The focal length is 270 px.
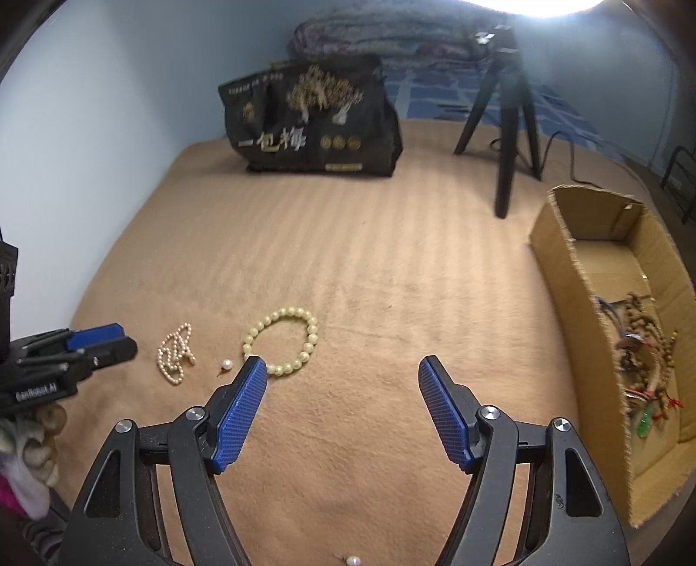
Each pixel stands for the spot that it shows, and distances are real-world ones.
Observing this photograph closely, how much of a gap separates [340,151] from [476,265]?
20.0 centimetres

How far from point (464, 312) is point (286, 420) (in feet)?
0.50

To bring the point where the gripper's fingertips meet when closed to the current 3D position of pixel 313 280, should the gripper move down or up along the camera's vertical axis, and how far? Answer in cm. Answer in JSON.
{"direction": "up", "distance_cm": 4.5}

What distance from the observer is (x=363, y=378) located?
0.17 meters

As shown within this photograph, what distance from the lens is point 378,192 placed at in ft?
0.92

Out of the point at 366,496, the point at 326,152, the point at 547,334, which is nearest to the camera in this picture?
the point at 366,496

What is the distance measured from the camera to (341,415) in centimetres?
16.4

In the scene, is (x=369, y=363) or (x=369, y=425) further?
(x=369, y=363)

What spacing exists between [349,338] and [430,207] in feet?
0.52

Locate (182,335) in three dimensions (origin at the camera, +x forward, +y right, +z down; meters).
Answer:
(0.222, -0.154, 0.044)

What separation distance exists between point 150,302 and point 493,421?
0.34 meters

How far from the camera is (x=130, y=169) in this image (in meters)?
0.37

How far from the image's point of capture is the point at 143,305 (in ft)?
0.84

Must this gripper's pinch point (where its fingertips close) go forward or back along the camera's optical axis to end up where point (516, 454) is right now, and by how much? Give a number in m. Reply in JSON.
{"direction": "back", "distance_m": 0.078}

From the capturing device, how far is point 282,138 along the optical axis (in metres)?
0.30

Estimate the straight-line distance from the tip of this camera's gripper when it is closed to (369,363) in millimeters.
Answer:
56

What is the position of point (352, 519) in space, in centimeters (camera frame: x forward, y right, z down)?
(12.2, 0.6, 14.5)

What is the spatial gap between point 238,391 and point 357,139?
0.910ft

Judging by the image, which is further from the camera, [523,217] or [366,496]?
[523,217]

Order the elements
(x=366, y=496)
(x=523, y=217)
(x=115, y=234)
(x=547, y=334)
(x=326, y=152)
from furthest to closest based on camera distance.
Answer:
1. (x=115, y=234)
2. (x=326, y=152)
3. (x=523, y=217)
4. (x=547, y=334)
5. (x=366, y=496)

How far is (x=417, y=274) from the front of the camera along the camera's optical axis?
0.21 meters

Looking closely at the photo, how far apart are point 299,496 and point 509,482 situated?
146 mm

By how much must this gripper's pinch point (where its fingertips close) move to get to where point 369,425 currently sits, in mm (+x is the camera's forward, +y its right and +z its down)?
(28, 16, 51)

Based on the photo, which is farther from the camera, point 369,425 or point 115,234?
point 115,234

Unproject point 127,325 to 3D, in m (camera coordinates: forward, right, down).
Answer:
(0.246, -0.262, 0.044)

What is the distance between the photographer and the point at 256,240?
274 millimetres

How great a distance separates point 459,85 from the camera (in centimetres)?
53.8
